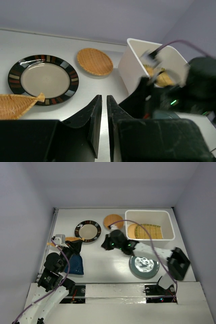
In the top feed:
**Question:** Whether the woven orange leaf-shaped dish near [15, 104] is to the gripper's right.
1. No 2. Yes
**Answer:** 1. No

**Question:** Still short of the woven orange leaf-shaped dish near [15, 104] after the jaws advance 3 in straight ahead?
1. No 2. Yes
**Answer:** 2. Yes

